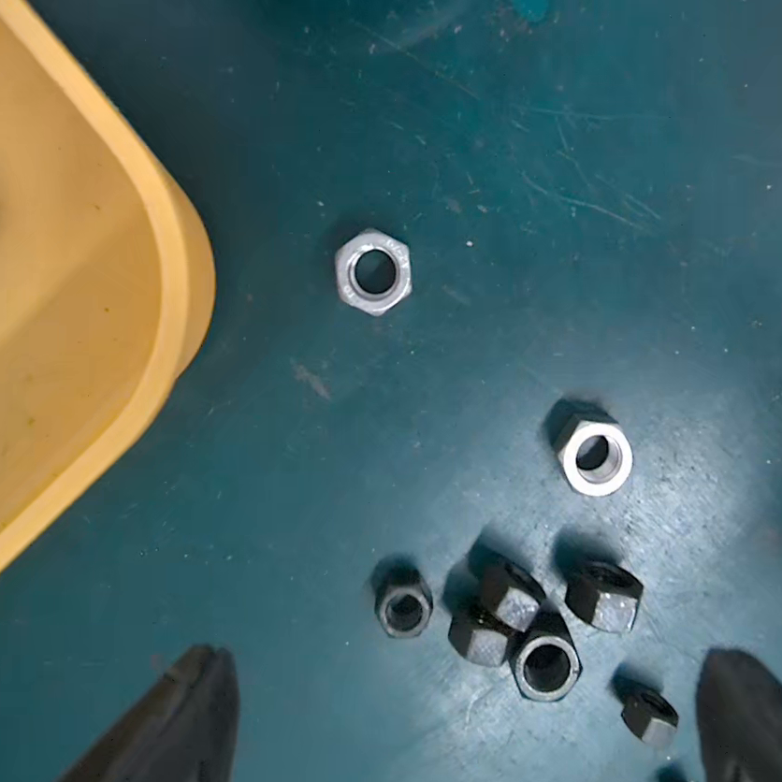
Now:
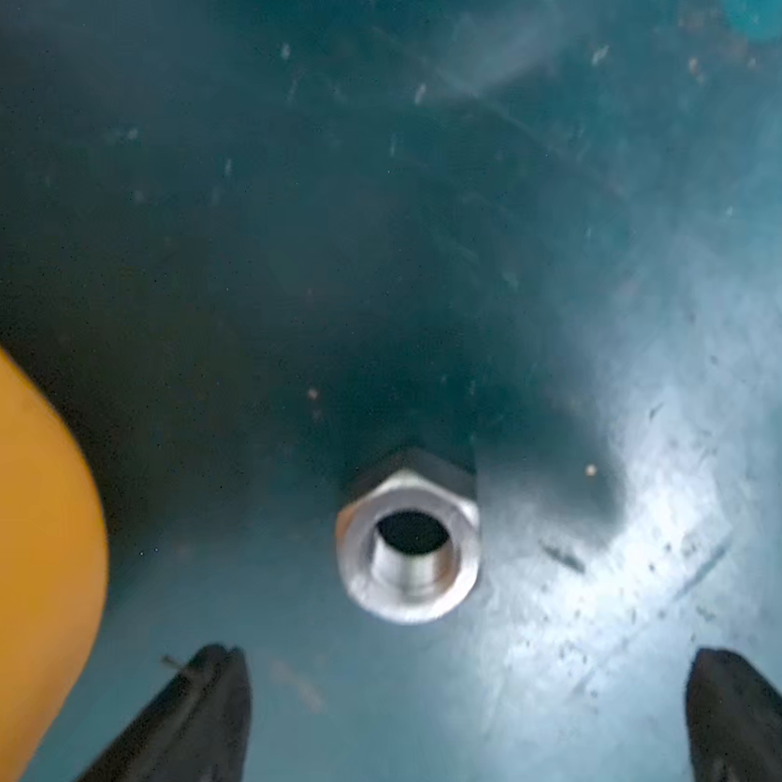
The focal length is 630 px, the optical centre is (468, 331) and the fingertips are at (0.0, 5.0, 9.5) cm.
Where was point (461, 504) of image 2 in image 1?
[401, 247]
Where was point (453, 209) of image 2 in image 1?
[390, 104]
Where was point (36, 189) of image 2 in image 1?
[182, 96]
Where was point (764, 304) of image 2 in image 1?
[549, 151]
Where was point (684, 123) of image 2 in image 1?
[501, 60]
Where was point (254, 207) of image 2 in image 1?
[291, 105]
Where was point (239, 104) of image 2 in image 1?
[283, 54]
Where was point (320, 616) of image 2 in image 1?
[326, 325]
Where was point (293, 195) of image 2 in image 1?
[310, 99]
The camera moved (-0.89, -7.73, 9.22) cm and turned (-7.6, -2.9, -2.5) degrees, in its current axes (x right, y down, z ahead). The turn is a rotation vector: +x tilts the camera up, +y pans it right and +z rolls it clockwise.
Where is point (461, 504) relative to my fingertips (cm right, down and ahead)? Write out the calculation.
Match in image 1: (401, 247)
Lens distortion: small
Without the rotation = (401, 247) rotated by (7.6, 2.9, 2.5) degrees = (437, 158)
Parallax in y = 158 − 504 = -346 px
Pixels from centre = 158 − 331 = -173 px
Depth = (focal length × move down − pixels from centre × move ahead) / parallax = (630 × (-7.73) − (-173) × 9.22) / (-346) = (-4869.9 − (-1595.06)) / (-346) = -3274.84 / (-346) = 9.5 cm
Right of the camera ≈ -0.1 cm
Down from the camera ≈ 2.4 cm
Offset = (right, down, depth) − fingertips = (-0.1, 2.4, 9.5) − (0.0, 5.0, 9.5) = (-0.1, -2.6, 0.0) cm
Would closing now pinch that exact spot? no
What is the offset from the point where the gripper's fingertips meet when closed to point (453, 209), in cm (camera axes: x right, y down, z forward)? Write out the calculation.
Match in image 1: (390, 104)
Lens distortion: small, but non-square pixels can throw off triangulation
Estimated depth ≈ 10.0 cm
Right of the camera = (x − centre x) × depth / focal length = (453 − 468) × 10.0 / 630 = -0.2 cm
Down from the camera = (y − centre y) × depth / focal length = (209 − 331) × 10.0 / 630 = -1.9 cm
Offset = (right, down, depth) − fingertips = (-0.2, -1.9, 10.0) − (0.0, 5.0, 9.5) = (-0.2, -6.9, 0.5) cm
Would closing now pinch that exact spot? no
